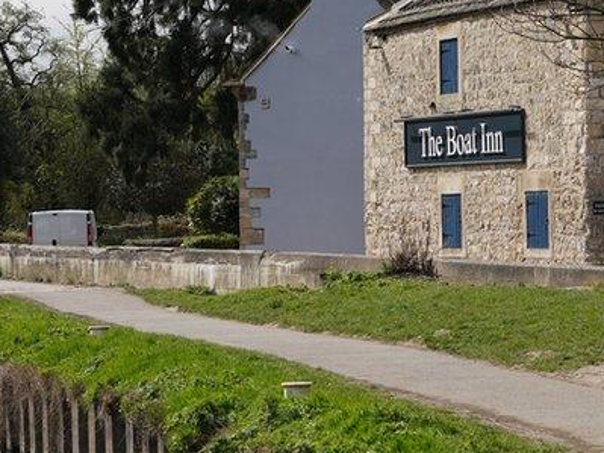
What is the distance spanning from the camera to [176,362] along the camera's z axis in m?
16.8

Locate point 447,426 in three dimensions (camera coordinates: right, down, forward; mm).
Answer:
(1005, 1381, 13362)

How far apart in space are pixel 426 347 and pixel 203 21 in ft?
115

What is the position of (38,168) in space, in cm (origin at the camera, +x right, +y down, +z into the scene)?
(-929, -203, 6821)

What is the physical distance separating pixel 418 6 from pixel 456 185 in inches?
137

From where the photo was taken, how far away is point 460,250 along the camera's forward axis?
3413 cm

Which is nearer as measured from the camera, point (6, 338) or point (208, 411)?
point (208, 411)

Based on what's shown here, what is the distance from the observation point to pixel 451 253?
34344 mm

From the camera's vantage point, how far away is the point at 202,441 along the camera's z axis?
13.9m

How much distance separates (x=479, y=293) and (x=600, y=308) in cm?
309

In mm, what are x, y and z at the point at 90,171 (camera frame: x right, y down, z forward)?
(-7459, -1917, 68115)

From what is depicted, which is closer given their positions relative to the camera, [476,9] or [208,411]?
[208,411]

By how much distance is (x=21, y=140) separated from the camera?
61.5 metres

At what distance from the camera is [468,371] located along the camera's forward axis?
60.6 ft

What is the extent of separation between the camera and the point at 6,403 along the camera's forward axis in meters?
20.4

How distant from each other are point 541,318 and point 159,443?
6698mm

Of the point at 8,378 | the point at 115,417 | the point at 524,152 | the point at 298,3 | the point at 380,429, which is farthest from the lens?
the point at 298,3

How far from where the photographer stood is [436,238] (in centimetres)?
3485

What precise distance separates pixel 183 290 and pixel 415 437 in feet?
66.9

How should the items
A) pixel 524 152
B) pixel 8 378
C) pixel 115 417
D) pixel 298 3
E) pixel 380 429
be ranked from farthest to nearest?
pixel 298 3
pixel 524 152
pixel 8 378
pixel 115 417
pixel 380 429

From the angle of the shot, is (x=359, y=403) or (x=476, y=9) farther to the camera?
(x=476, y=9)

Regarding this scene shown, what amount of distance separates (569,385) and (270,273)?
13.7m

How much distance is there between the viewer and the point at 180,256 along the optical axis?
1315 inches
